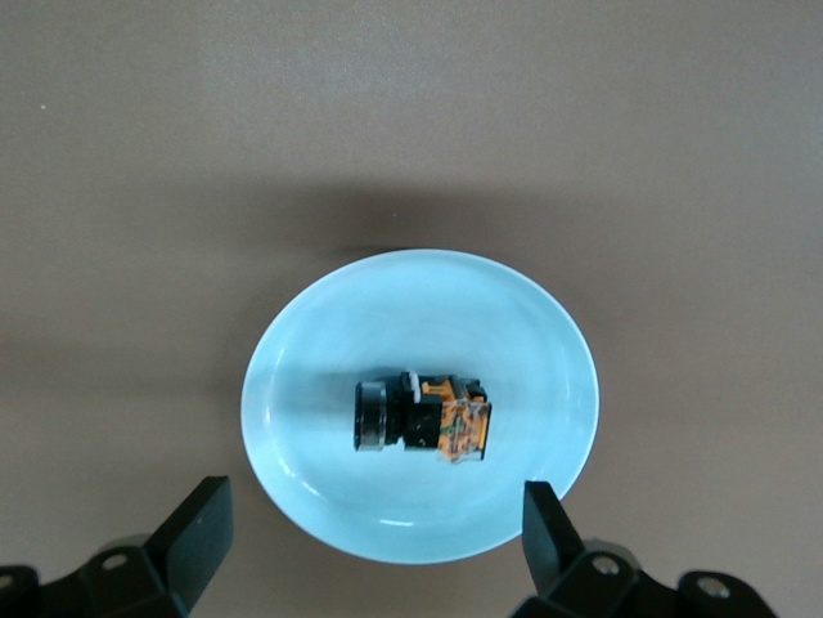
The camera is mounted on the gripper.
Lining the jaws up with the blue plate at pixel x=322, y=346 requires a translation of 3.6 cm to the left and 3.0 cm up.
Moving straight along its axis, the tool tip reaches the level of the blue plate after 9.7 cm.
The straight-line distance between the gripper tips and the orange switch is 7.7 cm.
